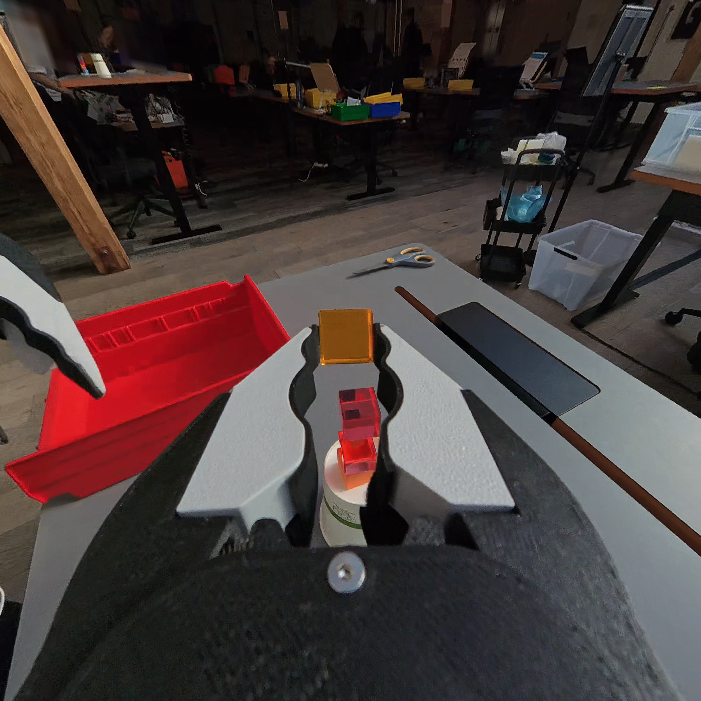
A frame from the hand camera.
- camera depth of point (x=129, y=170): 2.52 metres.
- camera depth of point (x=682, y=197): 1.17 metres.
- camera depth of point (x=302, y=649): 0.04 metres.
- camera depth of point (x=38, y=212): 3.24 metres.
